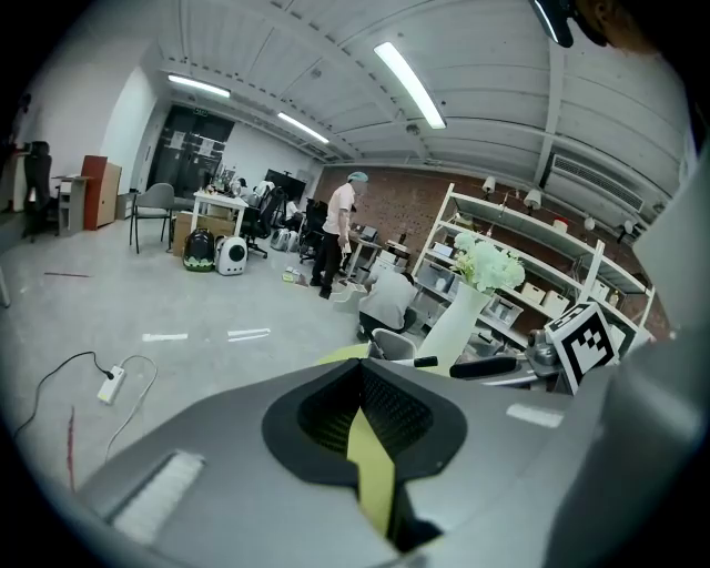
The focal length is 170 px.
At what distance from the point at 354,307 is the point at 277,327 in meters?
0.883

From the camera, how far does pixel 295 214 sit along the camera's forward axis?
162.33 inches

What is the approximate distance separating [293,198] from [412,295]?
4.629 m

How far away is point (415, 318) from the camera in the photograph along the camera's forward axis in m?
1.557

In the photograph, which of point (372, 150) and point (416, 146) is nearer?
point (416, 146)

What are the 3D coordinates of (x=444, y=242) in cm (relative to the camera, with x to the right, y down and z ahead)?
(142.5, -63.7, 251.1)

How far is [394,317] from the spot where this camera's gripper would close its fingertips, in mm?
1166

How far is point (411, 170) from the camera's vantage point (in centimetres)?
298.3

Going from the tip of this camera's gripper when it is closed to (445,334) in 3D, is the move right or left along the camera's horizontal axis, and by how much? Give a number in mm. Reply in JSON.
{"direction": "right", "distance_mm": 188}

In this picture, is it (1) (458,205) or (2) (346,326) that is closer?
(2) (346,326)

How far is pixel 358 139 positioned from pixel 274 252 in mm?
3136

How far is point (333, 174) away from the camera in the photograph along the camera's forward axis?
460.5 cm

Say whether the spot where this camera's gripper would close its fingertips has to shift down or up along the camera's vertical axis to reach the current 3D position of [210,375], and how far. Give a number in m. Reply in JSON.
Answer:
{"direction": "down", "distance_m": 0.439}

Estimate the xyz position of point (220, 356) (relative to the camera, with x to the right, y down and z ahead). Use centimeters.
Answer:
(-79.4, 43.9, 77.1)

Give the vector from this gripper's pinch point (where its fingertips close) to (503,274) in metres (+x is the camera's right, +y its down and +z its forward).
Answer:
(0.244, -0.065, 0.125)

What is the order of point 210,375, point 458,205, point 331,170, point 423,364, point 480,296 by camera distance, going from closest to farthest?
point 423,364, point 480,296, point 210,375, point 458,205, point 331,170

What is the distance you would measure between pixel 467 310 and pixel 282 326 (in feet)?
4.240

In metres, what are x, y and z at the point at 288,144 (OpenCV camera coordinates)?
(-1.903, -3.867, 3.773)

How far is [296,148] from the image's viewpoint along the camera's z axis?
3941 millimetres

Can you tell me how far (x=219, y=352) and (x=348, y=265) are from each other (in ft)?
8.650

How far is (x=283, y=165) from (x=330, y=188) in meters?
1.507

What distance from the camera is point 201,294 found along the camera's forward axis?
1.109 metres

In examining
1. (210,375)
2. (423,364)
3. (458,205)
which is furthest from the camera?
(458,205)

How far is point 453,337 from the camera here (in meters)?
0.326

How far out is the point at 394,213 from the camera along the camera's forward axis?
3.241 metres

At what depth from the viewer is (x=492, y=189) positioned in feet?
5.299

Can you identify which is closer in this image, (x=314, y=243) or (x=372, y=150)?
(x=314, y=243)
